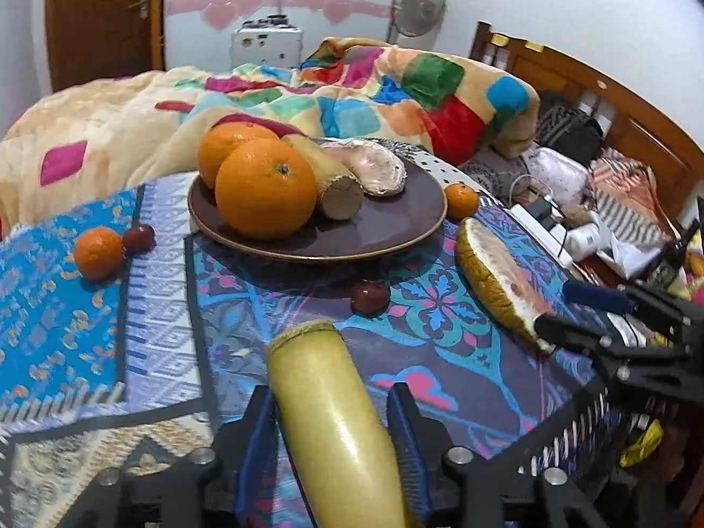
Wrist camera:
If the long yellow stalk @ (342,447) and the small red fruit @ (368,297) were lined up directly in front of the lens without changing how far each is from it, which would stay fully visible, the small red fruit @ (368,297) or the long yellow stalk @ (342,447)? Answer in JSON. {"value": "the long yellow stalk"}
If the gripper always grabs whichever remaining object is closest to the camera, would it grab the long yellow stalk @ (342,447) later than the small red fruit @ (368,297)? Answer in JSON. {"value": "no"}
